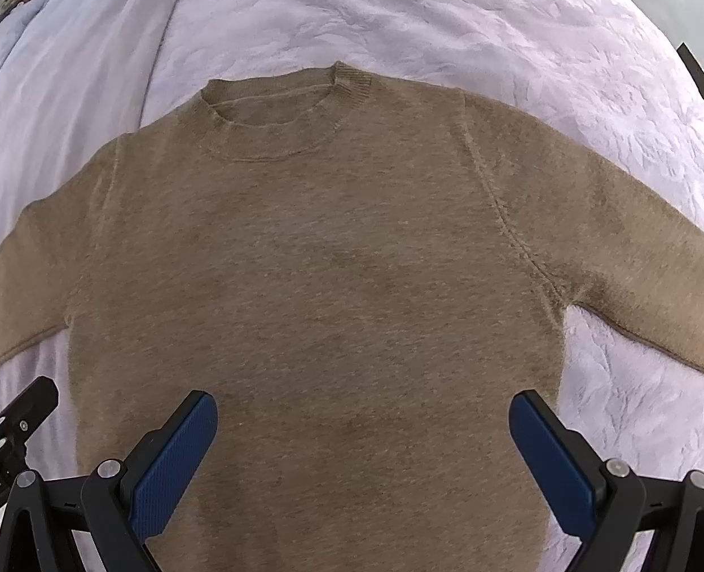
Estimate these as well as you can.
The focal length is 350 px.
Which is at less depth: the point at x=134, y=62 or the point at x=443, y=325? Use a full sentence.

When the point at x=134, y=62 and the point at x=443, y=325 are compared by distance to the camera, the closer is the point at x=443, y=325.

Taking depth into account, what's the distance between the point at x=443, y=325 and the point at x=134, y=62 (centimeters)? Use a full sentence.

distance from the point at x=443, y=325 to the point at x=134, y=62 is roughly 42.9 cm

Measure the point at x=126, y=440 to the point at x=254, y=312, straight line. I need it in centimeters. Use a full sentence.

The point at x=126, y=440 and the point at x=254, y=312 are 15.9 cm apart.

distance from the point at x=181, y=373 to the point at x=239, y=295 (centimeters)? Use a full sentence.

The straight-line distance between the point at x=181, y=373 and the point at x=239, y=295 is 7.4 cm.

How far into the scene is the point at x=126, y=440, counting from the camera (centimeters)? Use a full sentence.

The camera is separated from the point at x=126, y=440 by 21.7 cm.

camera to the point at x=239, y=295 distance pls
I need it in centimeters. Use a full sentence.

The camera sees the point at x=239, y=295 at a depth of 23.5 cm.

